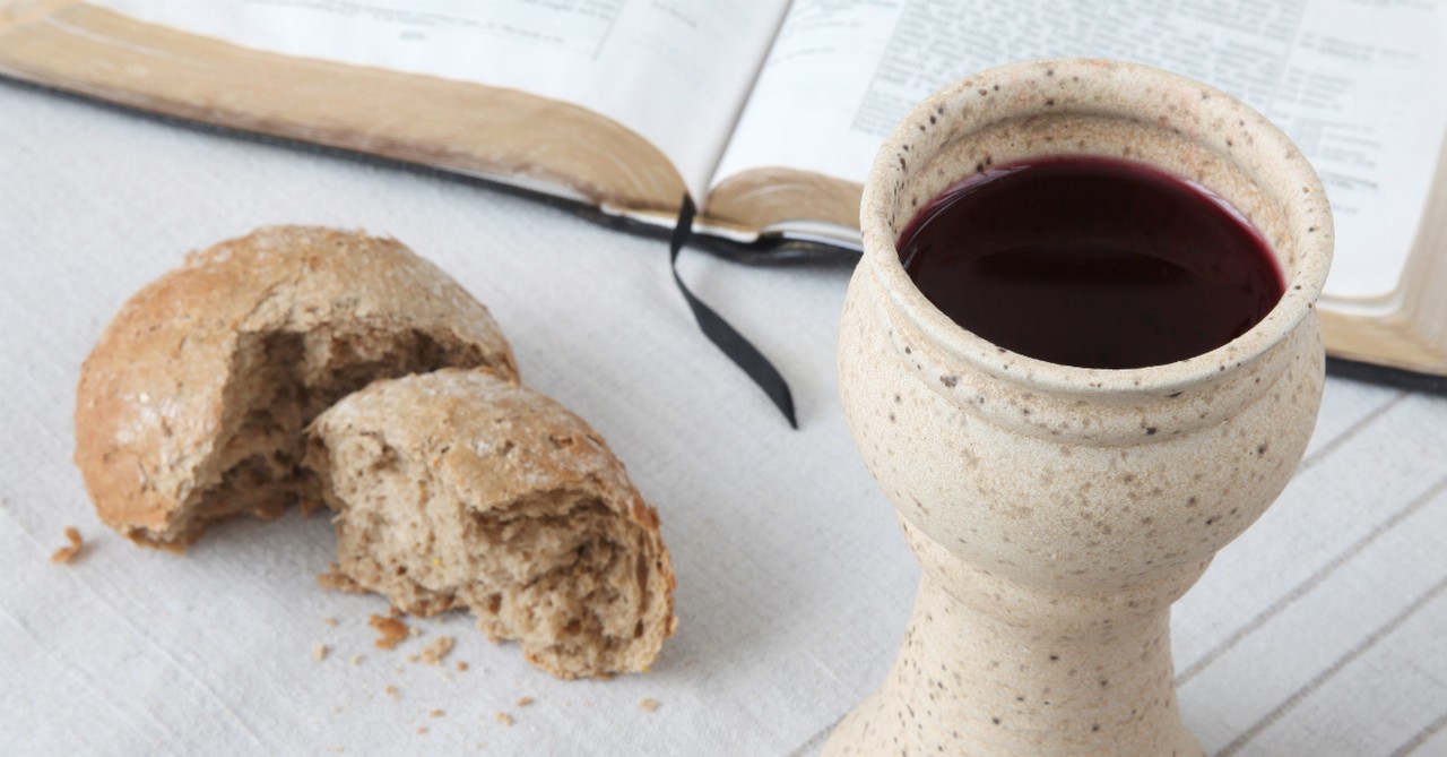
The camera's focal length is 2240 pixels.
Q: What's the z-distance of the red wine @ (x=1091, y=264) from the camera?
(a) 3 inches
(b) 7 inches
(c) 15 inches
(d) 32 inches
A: c
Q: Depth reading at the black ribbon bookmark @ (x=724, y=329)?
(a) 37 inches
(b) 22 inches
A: b
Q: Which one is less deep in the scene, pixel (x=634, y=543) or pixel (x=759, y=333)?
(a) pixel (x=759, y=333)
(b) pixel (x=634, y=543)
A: b
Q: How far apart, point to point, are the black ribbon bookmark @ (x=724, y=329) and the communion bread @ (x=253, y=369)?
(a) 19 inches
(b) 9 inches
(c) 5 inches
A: c
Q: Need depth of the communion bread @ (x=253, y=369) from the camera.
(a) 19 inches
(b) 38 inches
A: a
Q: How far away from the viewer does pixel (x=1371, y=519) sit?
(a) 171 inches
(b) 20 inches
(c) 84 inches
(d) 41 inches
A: b
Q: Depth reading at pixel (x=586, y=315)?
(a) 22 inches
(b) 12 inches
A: a
